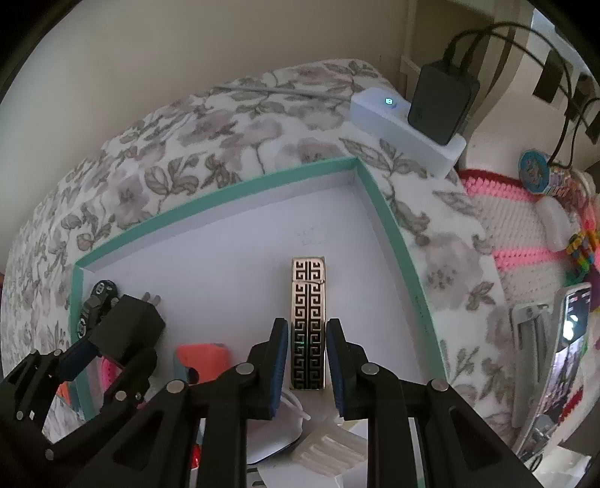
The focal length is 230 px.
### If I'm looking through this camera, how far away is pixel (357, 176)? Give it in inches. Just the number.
6.3

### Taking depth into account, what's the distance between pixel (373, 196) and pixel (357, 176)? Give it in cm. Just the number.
2.3

